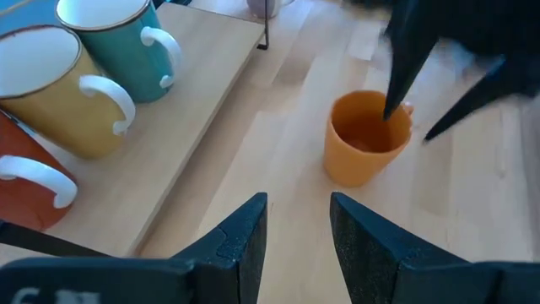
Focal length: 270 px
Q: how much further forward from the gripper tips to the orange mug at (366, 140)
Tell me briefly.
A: About 25.4cm.
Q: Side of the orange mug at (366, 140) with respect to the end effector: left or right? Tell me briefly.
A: Going by the photo, right.
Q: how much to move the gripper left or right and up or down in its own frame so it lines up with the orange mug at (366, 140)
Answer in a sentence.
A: You'd move 11.5cm to the right and 5.1cm down.
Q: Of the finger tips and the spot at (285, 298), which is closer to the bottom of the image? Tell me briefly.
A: The spot at (285, 298) is closer to the bottom edge than the finger tips.
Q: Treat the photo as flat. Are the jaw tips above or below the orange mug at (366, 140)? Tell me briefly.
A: In the photo, the jaw tips are below the orange mug at (366, 140).
